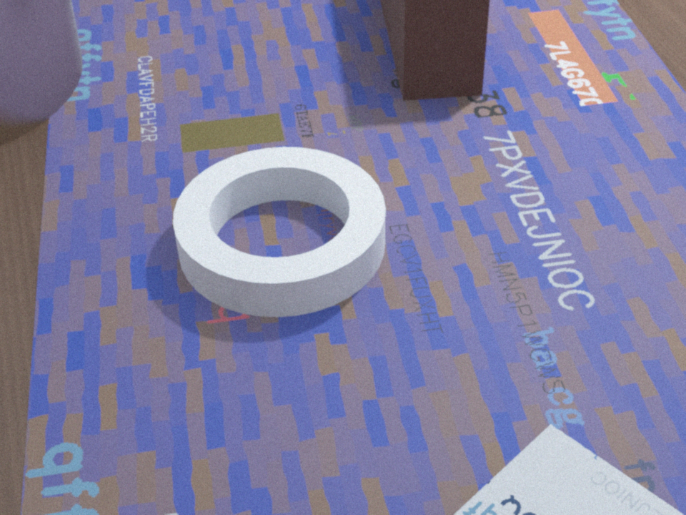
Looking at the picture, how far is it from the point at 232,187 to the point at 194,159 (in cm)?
6.4

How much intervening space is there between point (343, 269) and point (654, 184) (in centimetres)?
20.5

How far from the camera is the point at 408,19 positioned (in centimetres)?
63.8

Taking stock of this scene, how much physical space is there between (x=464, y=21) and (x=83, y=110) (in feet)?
0.827

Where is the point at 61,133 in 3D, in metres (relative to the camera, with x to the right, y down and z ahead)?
(-0.178, -0.079, 0.660)

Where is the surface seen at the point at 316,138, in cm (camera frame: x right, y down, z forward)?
(-1.6, -7.4, 65.0)

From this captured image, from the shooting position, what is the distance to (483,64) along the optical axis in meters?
0.665

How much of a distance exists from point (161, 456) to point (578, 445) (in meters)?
0.185

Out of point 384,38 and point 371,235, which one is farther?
point 384,38

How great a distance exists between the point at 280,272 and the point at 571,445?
171 millimetres

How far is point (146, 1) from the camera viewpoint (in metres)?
0.784

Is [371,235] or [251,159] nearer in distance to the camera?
[371,235]

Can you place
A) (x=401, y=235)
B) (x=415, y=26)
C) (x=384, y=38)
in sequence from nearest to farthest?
(x=401, y=235) → (x=415, y=26) → (x=384, y=38)

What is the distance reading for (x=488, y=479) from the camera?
1.502 ft

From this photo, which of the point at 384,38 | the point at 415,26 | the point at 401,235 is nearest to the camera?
the point at 401,235

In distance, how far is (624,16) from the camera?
2.465ft

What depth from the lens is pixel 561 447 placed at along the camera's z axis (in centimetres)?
43.4

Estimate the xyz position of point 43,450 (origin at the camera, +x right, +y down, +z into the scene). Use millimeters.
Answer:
(-137, 88, 475)

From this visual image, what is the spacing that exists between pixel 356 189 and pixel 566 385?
159 millimetres

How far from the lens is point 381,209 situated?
0.559 meters

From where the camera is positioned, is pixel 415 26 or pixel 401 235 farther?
pixel 415 26

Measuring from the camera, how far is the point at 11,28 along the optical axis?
61.7 centimetres

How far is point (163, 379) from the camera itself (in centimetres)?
50.5
